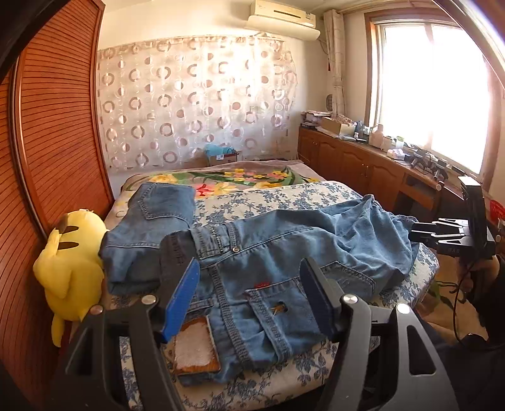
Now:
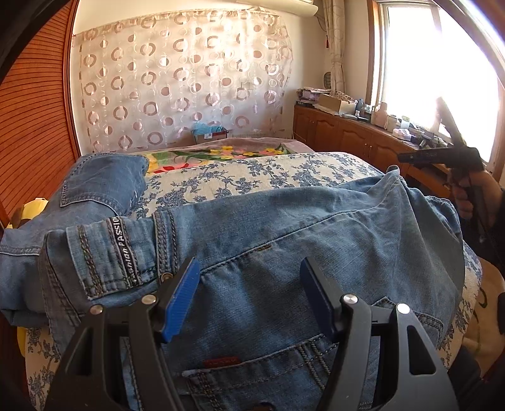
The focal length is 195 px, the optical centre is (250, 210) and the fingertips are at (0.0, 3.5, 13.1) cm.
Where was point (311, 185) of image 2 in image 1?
[305, 208]
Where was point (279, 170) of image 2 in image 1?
[284, 198]
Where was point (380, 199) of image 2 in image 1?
[355, 218]
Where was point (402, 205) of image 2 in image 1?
[370, 225]
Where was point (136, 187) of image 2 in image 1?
[193, 209]
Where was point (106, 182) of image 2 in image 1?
[179, 205]
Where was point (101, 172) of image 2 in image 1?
[172, 198]
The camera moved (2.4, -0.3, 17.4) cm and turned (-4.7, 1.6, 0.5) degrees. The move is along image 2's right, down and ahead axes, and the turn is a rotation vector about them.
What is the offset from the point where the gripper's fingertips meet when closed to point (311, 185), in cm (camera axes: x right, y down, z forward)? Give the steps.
Match in image 1: (305, 208)
Lens distortion: small
Without the rotation = (305, 208) rotated by (4.7, -1.6, -0.5) degrees = (299, 192)
Parallax in x = 299 - 311 = -12 px
Pixels from centre = 299 - 250 = 49 px
Depth = (focal length · move right - pixels from centre · move ahead) / parallax = (195 · 2.4 - 49 · 17.4) / (-12) = (468 - 852.6) / (-12) = -384.6 / (-12) = 32.1 cm
Right of the camera ≈ 10.5 cm
Down from the camera ≈ -4.3 cm
From the fingertips = (right, down, depth) - fingertips = (10.5, -4.3, 32.1) - (0.0, 3.5, 13.1) = (10.5, -7.8, 19.0) cm
Would the fingertips close on that exact spot? no
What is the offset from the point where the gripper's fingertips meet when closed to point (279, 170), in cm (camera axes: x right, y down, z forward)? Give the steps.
Match in image 1: (284, 198)
Lens distortion: small
Without the rotation = (284, 198) rotated by (4.7, -1.6, -0.5) degrees = (279, 182)
Parallax in y = 182 - 170 = 12 px
Pixels from centre = 182 - 210 = -28 px
Depth = (focal length · move down - pixels from centre · move ahead) / parallax = (195 · (-0.3) - (-28) · 17.4) / 12 = (-58.5 - (-487.2)) / 12 = 428.7 / 12 = 35.7 cm
Right of the camera = (x - centre x) · depth / focal length = (279 - 250) · 35.7 / 195 = 5.3 cm
Down from the camera = (y - centre y) · depth / focal length = (170 - 210) · 35.7 / 195 = -7.3 cm
From the fingertips = (right, down, depth) - fingertips = (5.3, -7.3, 35.7) - (0.0, 3.5, 13.1) = (5.3, -10.8, 22.6) cm
Would the fingertips close on that exact spot? no
